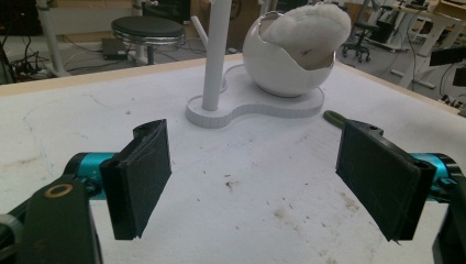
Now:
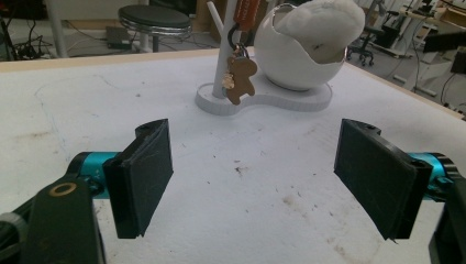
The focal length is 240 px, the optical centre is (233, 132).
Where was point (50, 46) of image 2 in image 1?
[46, 62]
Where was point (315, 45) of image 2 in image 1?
[304, 51]
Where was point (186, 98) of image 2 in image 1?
[176, 112]
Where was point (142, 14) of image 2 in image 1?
[135, 26]
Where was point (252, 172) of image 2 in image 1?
[242, 185]
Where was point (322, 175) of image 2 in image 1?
[314, 184]
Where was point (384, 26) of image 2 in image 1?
[378, 22]
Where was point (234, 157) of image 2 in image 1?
[225, 172]
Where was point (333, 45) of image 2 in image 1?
[321, 50]
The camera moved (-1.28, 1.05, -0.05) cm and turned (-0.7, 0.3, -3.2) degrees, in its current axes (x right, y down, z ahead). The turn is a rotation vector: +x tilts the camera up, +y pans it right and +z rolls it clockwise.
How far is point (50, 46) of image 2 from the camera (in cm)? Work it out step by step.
Same point in image 1: (46, 62)
Lens distortion: small
Corrected for the turn = (46, 62) rotated by (0.7, -0.3, 3.2) degrees = (48, 48)
Disparity in x = 48 - 50 = -2 px, too small to triangulate
Estimated depth ~ 159.3 cm
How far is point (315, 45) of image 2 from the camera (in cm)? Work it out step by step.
Same point in image 1: (304, 51)
Lens distortion: small
Corrected for the turn = (304, 51) rotated by (0.7, -0.3, 3.2) degrees = (307, 52)
Disparity in x = 307 - 315 = -8 px, too small to triangulate
Estimated depth ~ 31.8 cm
